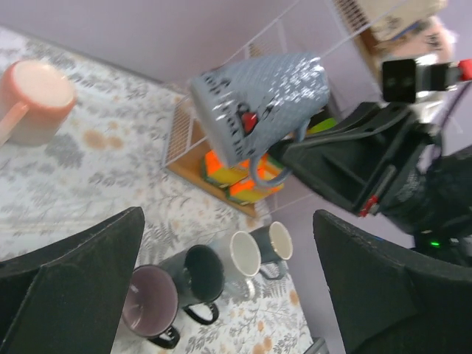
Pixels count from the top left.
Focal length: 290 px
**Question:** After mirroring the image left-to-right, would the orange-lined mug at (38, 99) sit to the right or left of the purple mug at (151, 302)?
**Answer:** right

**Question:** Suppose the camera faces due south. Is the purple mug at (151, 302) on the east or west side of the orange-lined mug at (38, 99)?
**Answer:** west

